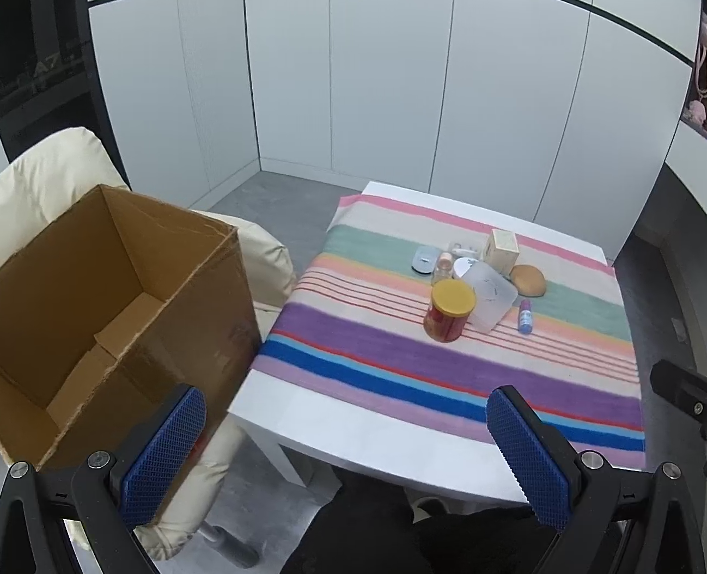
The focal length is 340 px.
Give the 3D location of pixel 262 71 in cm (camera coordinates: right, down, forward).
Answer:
(-40.7, -98.4, 124.7)

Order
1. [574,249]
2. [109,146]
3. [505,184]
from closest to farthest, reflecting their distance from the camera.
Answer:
[574,249] < [109,146] < [505,184]

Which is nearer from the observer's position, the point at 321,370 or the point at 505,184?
the point at 321,370

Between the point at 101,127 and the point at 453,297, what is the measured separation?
3.676ft

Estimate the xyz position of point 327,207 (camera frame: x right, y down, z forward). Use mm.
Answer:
(-111, -346, 1417)

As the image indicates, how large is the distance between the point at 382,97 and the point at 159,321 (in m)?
1.233

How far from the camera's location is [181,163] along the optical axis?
1154 millimetres

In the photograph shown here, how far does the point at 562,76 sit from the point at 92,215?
131.2 cm

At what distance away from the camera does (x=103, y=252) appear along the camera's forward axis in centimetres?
39.3

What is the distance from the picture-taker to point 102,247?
0.387 m

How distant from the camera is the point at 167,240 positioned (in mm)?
365

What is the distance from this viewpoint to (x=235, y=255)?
0.299 meters

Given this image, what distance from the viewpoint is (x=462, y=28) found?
83.9 cm

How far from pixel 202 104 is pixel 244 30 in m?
0.421

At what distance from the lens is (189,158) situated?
118.2 centimetres

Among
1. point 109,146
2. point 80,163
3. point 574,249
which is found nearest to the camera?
point 80,163

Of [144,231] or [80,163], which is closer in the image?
[144,231]

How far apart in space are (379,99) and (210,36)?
0.750m

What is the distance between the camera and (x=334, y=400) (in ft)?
1.172

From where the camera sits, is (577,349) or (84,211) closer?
(84,211)

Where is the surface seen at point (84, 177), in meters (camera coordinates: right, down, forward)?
(-0.481, -0.200, 0.430)

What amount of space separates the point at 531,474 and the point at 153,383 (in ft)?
0.875

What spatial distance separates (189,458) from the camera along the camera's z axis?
319 mm
